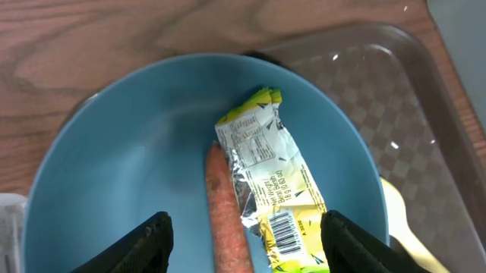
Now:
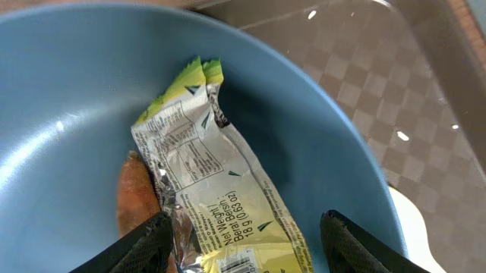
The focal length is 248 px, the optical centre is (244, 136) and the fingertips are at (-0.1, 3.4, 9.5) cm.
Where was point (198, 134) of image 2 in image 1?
[263, 133]
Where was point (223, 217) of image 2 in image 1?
[272, 187]
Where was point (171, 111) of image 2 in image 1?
[247, 118]
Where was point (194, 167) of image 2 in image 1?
[256, 154]
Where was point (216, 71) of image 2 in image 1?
[277, 95]
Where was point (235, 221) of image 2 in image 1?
[280, 190]
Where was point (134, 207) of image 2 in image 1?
[217, 176]
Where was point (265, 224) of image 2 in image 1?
[299, 192]
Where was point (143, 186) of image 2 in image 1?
[222, 163]
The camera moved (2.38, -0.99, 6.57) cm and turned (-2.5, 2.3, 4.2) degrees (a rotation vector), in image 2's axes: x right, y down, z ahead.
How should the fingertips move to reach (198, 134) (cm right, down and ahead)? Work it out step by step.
In image 1: (263, 133)
Lens distortion: small
Without the rotation = (263, 133) rotated by (2.5, -2.3, -4.2) degrees = (252, 121)
Disparity in x = 252 - 198 = 54 px
Pixels from centre = 252 - 244 = 8 px
Depth = (focal length * move right - pixels from centre * move ahead) / disparity = (248 * 2.38 - 8 * 6.57) / 54 = (590.24 - 52.56) / 54 = 537.68 / 54 = 10.0 cm
Right of the camera = (x - centre x) * depth / focal length = (198 - 244) * 10.0 / 248 = -1.9 cm
Down from the camera = (y - centre y) * depth / focal length = (134 - 136) * 10.0 / 248 = -0.1 cm
Offset = (right, down, depth) - fingertips = (-1.9, -0.1, 10.0) - (-0.1, 3.4, 9.5) = (-1.8, -3.5, 0.5) cm
Between the fingers? no
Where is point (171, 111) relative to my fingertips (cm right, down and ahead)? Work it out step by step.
In image 1: (247, 118)
Lens distortion: small
Without the rotation = (247, 118) rotated by (2.5, -2.3, -4.2) degrees = (235, 107)
Disparity in x = 235 - 171 = 64 px
Pixels from centre = 235 - 244 = -9 px
Depth = (focal length * move right - pixels from centre * move ahead) / disparity = (248 * 2.38 - (-9) * 6.57) / 64 = (590.24 - (-59.13)) / 64 = 649.37 / 64 = 10.1 cm
Right of the camera = (x - centre x) * depth / focal length = (171 - 244) * 10.1 / 248 = -3.0 cm
Down from the camera = (y - centre y) * depth / focal length = (111 - 136) * 10.1 / 248 = -1.0 cm
Offset = (right, down, depth) - fingertips = (-3.0, -1.0, 10.1) - (-0.1, 3.4, 9.5) = (-2.9, -4.4, 0.6) cm
Between the fingers? no
